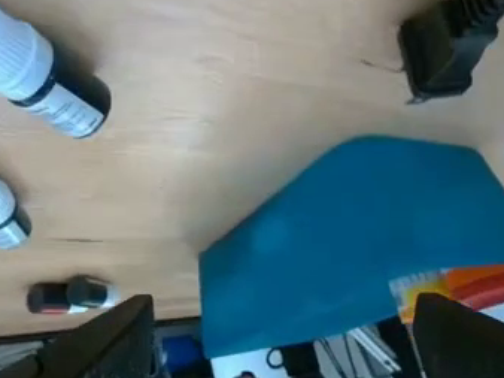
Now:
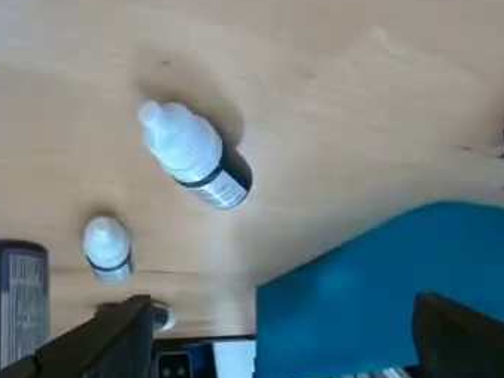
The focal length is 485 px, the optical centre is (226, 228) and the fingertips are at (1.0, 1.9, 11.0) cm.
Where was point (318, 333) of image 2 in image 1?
[263, 301]
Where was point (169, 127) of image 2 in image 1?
out of view
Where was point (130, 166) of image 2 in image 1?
out of view
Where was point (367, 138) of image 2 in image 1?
[244, 50]
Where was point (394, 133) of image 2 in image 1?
[275, 43]
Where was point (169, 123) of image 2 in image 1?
out of view
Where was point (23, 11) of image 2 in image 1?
out of view
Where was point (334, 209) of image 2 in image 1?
[247, 151]
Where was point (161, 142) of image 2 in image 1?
out of view
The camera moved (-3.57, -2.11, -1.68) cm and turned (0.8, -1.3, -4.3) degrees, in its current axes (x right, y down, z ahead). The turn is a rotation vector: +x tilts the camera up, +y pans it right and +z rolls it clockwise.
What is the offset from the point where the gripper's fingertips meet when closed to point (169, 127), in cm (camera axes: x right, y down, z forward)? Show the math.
In image 1: out of view, so can't triangulate
Depth by eye: about 12.1 cm
Right of the camera = (x - centre x) * depth / focal length = (169 - 226) * 12.1 / 485 = -1.4 cm
Down from the camera = (y - centre y) * depth / focal length = (127 - 228) * 12.1 / 485 = -2.5 cm
From the fingertips = (right, down, depth) - fingertips = (-1.4, -2.5, 12.1) - (1.0, 1.9, 11.0) = (-2.4, -4.4, 1.1) cm
Between the fingers? no
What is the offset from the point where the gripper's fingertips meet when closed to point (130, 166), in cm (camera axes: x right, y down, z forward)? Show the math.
In image 1: out of view, so can't triangulate
Depth by eye: about 16.4 cm
Right of the camera = (x - centre x) * depth / focal length = (130 - 226) * 16.4 / 485 = -3.2 cm
Down from the camera = (y - centre y) * depth / focal length = (166 - 228) * 16.4 / 485 = -2.1 cm
From the fingertips = (right, down, depth) - fingertips = (-3.2, -2.1, 16.4) - (1.0, 1.9, 11.0) = (-4.2, -4.0, 5.4) cm
Between the fingers? no
